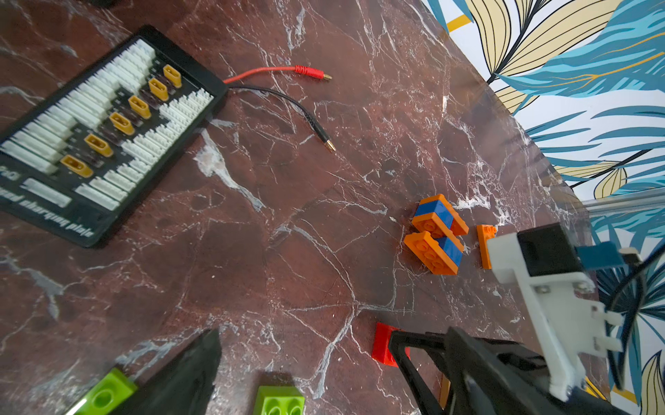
Q1. I need the approach-axis distance from the fingertips to the charging plate at pixel (89, 136). I need it in millimetres.
A1. 81mm

Q2. How much should the hand move up or down, in its own frame, to line up with the charging plate at pixel (89, 136), in millimetres?
A2. up by 60mm

Q3. What side-to-side motion aligns the claw with the charging plate at pixel (89, 136), in millimetres?
A3. left by 146mm

